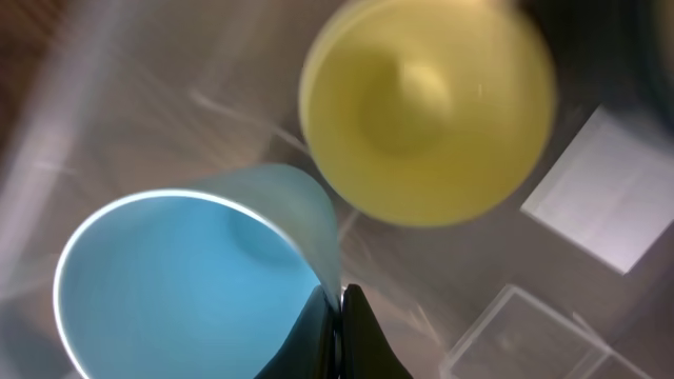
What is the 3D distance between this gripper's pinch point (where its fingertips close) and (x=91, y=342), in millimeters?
74

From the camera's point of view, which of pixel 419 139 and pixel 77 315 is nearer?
pixel 77 315

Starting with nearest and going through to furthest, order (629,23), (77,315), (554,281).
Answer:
(77,315) < (629,23) < (554,281)

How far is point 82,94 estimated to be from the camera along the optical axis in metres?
0.219

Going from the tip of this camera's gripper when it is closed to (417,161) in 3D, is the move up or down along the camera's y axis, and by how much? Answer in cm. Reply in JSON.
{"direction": "up", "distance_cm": 4.9}

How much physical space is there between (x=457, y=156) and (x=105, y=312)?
0.168m

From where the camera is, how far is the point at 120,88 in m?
0.215

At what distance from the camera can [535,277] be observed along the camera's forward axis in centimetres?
20.4

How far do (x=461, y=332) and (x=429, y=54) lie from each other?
0.554ft

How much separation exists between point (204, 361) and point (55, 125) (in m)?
0.201

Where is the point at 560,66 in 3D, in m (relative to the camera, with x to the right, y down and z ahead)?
(0.122, -0.065, 0.182)

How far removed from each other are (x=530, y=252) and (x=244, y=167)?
0.178m

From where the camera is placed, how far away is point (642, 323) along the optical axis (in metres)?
0.202

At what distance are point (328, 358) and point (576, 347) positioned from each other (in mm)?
218

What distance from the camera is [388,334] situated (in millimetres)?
222

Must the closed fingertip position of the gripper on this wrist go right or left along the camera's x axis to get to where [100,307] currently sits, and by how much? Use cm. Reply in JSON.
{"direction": "left", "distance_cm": 7.4}

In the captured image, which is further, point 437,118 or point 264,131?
point 264,131

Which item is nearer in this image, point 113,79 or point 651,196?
point 651,196

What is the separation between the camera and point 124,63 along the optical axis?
0.212 m

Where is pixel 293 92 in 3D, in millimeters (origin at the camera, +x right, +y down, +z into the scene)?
(-24, -57, 203)

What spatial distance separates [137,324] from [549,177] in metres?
0.212

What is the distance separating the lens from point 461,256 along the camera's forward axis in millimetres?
208

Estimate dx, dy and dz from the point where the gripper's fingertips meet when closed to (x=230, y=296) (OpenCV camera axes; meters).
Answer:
(-0.045, 0.013, 0.054)

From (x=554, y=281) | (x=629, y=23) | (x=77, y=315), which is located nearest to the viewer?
(x=77, y=315)

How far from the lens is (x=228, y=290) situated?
0.151 m

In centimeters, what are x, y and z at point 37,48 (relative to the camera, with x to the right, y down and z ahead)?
(-19.0, -8.9, 21.7)

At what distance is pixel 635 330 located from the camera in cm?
20.3
